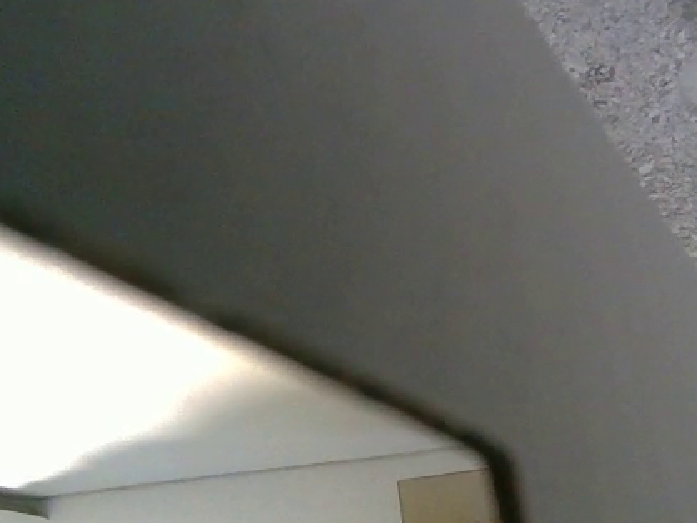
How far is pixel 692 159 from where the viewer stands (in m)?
0.171

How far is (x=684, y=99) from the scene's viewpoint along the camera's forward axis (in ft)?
0.559

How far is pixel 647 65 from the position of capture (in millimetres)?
175

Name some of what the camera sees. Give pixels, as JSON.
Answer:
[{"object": "flat white panel", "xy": [135, 493]}]

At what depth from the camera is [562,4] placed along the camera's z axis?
18.6 centimetres

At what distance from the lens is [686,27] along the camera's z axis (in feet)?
0.554
